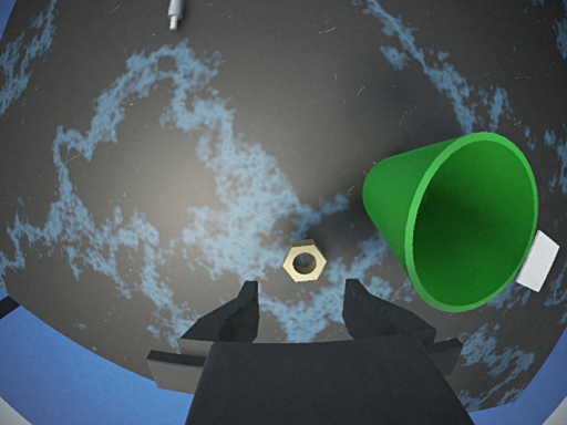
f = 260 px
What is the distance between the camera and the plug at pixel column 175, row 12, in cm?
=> Roughly 14.2 cm.
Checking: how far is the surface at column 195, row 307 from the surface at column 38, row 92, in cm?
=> Roughly 26.7 cm.
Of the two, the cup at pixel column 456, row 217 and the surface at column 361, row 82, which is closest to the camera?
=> The cup at pixel column 456, row 217.
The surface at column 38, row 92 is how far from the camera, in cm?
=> Roughly 16.2 cm.
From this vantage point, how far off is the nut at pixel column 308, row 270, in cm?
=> Roughly 18.3 cm.
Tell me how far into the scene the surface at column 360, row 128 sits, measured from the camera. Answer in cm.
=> Roughly 16.9 cm.
